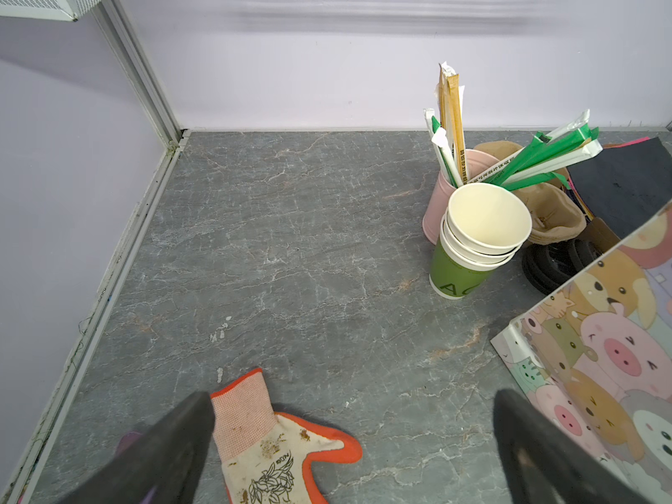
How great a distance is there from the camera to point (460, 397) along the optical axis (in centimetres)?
33.9

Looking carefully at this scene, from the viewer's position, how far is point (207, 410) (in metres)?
0.096

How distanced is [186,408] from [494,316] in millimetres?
410

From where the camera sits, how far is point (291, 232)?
0.476 metres

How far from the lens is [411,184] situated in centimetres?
53.4

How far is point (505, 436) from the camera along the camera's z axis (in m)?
0.087

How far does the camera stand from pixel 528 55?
1.791 ft

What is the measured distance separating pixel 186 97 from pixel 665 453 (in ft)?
2.666

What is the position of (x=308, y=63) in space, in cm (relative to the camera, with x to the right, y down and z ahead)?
(-5.3, -34.9, 55.6)

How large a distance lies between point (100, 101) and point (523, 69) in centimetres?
78.7

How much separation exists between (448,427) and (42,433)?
18.94 inches

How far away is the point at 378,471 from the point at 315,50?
631 mm

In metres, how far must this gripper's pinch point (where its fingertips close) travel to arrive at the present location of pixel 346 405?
0.270

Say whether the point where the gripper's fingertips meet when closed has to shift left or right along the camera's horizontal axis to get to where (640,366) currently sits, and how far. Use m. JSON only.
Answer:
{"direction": "right", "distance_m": 0.211}

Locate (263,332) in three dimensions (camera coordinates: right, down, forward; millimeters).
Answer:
(-96, 102, 386)

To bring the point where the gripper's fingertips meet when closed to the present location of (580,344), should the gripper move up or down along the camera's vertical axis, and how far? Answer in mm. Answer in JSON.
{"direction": "down", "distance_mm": 25}

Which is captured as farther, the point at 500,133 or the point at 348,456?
the point at 500,133

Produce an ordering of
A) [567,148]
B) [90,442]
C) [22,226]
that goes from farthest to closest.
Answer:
[22,226] > [90,442] > [567,148]

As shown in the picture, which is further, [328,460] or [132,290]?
[132,290]

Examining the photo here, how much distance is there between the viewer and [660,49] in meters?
0.536

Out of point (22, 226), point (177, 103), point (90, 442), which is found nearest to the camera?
point (90, 442)

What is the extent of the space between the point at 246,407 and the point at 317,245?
23.2cm

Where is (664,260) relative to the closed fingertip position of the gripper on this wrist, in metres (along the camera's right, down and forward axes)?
(0.199, -0.044, 0.071)

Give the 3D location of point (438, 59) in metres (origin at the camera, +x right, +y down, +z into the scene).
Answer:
(0.204, -0.359, 0.550)

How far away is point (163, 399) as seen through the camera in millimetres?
345

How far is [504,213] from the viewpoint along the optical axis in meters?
0.329

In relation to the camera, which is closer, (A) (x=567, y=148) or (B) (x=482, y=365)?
(A) (x=567, y=148)
